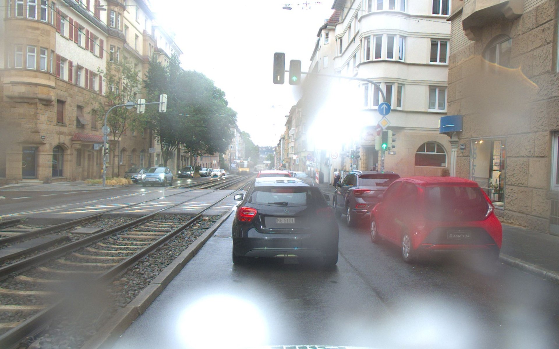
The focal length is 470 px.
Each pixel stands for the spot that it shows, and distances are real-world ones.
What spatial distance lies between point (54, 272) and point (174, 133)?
47902 mm

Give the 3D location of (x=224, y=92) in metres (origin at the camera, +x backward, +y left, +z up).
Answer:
(-78.99, 9.98, 12.69)

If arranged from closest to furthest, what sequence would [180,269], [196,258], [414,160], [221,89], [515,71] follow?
[180,269] < [196,258] < [515,71] < [414,160] < [221,89]

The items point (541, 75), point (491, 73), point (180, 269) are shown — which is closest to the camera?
point (180, 269)

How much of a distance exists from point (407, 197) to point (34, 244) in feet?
23.0

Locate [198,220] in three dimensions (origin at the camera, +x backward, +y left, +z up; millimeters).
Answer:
(-15099, 2734, -1492)

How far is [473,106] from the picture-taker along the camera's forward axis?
52.9ft

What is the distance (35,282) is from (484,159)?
14181mm

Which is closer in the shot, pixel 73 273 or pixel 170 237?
pixel 73 273

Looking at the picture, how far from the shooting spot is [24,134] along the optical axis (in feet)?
107

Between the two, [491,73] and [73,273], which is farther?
[491,73]

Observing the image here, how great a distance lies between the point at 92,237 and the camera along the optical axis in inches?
422

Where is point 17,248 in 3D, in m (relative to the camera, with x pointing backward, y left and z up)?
(-8.44, 4.80, -1.32)

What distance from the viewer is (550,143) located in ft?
38.3

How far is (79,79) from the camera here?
132ft

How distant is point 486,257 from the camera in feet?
27.4

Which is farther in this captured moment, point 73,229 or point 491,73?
point 491,73

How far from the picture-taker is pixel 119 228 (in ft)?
38.1

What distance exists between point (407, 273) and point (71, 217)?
393 inches

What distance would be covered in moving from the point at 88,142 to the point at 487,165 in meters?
33.4

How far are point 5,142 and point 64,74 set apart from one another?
24.2ft

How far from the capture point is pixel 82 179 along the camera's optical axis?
40980 millimetres

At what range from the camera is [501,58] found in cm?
1478
